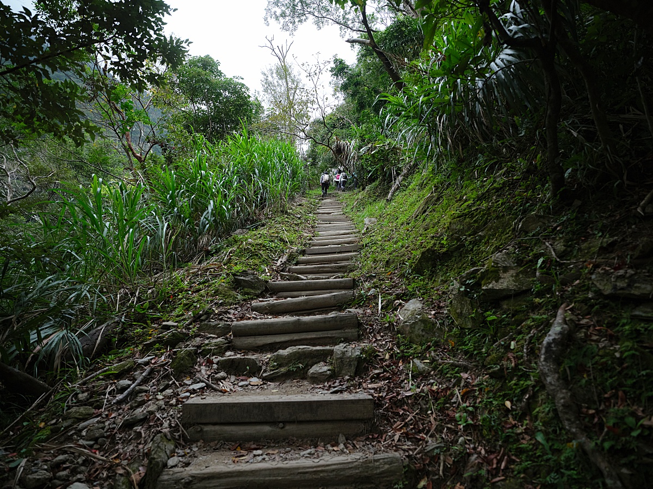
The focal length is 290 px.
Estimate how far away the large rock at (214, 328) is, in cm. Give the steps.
Endpoints: (198, 329), (230, 329)
True size: about 28.6 cm
Size in the image = 230 - 198 = 32 px
Distance = focal length * true size / size in the image = 290 * 28.6 / 32 = 259.2 cm
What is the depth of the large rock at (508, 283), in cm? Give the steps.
Endpoints: (481, 289), (534, 273)
True size: about 32.0 cm
Size in the image = sqrt((534 - 481)^2 + (289 - 273)^2) = 55 px
Distance = focal length * true size / size in the image = 290 * 32.0 / 55 = 168.7 cm
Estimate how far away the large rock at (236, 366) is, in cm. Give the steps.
Endpoints: (217, 365), (260, 366)
True size: about 32.8 cm
Size in the image = sqrt((260 - 217)^2 + (366 - 365)^2) = 43 px
Distance = focal length * true size / size in the image = 290 * 32.8 / 43 = 221.2 cm
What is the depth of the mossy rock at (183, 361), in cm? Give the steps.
Endpoints: (196, 348), (174, 376)
True size: about 26.6 cm
Size in the image = sqrt((196 - 174)^2 + (376 - 348)^2) = 36 px
Distance = focal length * true size / size in the image = 290 * 26.6 / 36 = 214.3 cm
